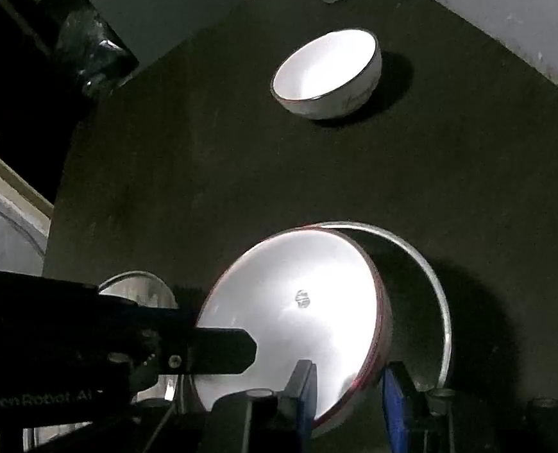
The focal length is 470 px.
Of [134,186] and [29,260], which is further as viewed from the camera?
[29,260]

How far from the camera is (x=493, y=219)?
23.2cm

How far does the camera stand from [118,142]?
21.56 inches

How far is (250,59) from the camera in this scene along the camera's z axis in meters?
0.497

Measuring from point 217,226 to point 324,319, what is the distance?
0.605 feet

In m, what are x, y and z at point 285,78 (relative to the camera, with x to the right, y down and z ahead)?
(0.003, -0.117, 0.363)

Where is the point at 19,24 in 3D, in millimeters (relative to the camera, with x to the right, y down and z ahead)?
(-1028, -778, 1514)

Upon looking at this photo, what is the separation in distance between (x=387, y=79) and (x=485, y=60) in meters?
0.078

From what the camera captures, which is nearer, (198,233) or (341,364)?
(341,364)

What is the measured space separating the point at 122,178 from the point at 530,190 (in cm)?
39.8

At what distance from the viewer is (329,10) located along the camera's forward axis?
1.580 ft

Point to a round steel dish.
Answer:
[432,287]

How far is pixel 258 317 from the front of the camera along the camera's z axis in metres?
0.192

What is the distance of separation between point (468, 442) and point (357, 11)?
0.460 metres

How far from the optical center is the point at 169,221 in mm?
387

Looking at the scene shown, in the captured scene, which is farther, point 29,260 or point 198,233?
point 29,260

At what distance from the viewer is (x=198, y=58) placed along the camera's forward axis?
0.579 metres

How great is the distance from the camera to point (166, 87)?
57.4 cm
